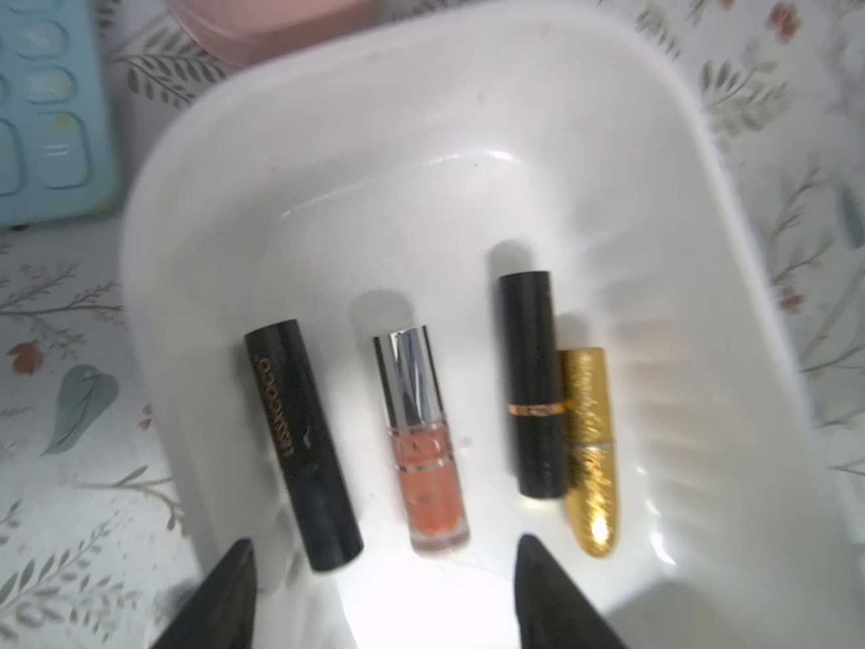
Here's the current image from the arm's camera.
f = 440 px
How wide do my fingers need to spread to hold the gloss tube located at x=275, y=344, in metres? Number only.
0.018
